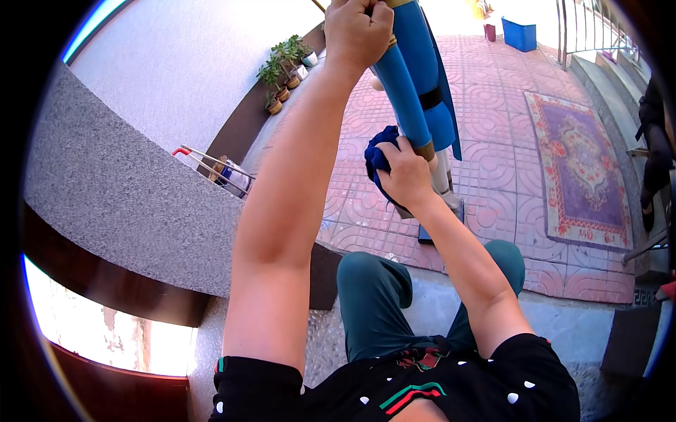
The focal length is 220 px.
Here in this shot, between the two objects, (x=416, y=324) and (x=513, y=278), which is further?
(x=416, y=324)

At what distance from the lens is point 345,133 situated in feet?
4.77

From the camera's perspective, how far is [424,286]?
0.83 m

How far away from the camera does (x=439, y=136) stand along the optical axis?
1.261 ft

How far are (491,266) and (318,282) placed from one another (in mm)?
711

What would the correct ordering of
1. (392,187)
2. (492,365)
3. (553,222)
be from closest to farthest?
(492,365), (392,187), (553,222)

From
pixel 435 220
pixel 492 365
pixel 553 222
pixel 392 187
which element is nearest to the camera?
pixel 492 365

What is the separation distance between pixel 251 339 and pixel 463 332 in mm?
441

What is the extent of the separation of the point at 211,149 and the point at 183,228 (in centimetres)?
175.6

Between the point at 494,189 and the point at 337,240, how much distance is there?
0.83 m

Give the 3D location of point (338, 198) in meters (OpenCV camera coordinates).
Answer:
(-0.087, -0.116, 1.232)

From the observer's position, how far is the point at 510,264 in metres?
0.34

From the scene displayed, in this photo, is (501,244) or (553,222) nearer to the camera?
(501,244)

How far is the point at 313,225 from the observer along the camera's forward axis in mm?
216

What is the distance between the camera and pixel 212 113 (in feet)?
5.22

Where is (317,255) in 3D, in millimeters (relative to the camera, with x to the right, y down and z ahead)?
(-147, 146, 851)

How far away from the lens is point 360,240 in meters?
1.06

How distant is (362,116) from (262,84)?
1.34 m

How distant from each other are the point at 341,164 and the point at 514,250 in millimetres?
1148

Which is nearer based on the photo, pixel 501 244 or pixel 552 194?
pixel 501 244

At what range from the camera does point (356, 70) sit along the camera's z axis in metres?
0.18

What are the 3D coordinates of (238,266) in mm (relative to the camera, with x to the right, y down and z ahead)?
(-112, 47, 186)

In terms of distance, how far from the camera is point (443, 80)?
0.29m
